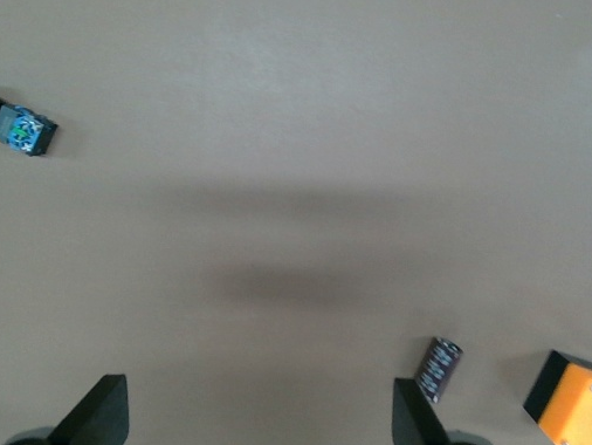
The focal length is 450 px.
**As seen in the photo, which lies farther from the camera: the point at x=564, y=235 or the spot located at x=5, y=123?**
The point at x=564, y=235

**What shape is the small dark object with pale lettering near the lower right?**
It looks like a small, elongated rectangular or cylindrical piece.

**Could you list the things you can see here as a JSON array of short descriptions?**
["small blue, green and black object", "small dark object with pale lettering", "orange and black block-like object", "two black gripper fingers", "plain grey-beige surface"]

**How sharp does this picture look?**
The picture looks somewhat soft and grainy, with little fine detail.

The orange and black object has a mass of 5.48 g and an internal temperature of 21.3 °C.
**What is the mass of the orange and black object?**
The orange and black object has a mass of 5.48 g.

